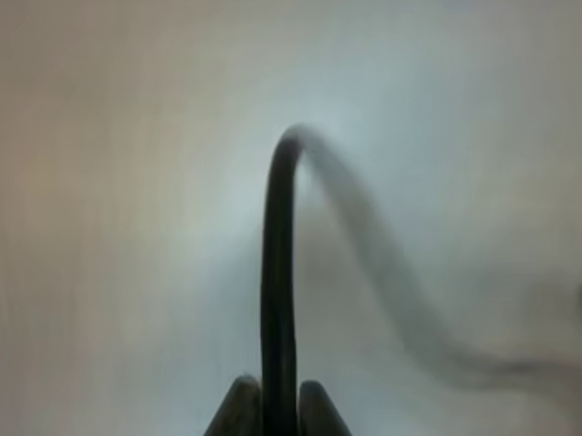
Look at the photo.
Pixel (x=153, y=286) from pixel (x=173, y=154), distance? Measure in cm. 7.1 centimetres.
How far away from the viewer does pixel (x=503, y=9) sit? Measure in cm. 27.9 centimetres.
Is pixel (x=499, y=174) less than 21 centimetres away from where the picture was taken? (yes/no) No.
